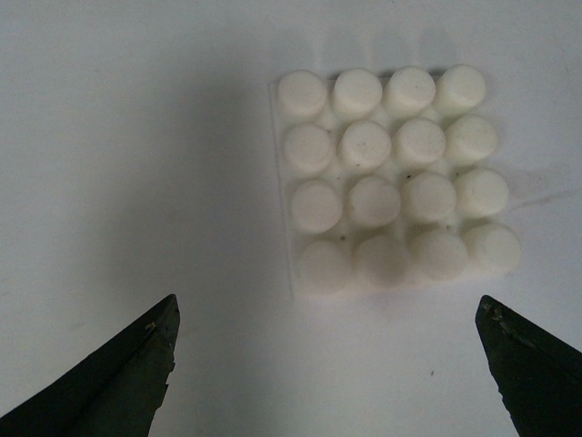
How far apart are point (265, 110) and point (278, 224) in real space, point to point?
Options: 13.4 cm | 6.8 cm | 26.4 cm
6.8 cm
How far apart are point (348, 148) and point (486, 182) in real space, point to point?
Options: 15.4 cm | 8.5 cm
8.5 cm
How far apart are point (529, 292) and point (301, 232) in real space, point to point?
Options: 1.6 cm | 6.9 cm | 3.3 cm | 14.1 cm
14.1 cm
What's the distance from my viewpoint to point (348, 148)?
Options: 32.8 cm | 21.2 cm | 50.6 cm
21.2 cm
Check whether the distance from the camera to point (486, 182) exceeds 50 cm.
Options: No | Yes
No
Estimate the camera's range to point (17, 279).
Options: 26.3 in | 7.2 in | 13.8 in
7.2 in
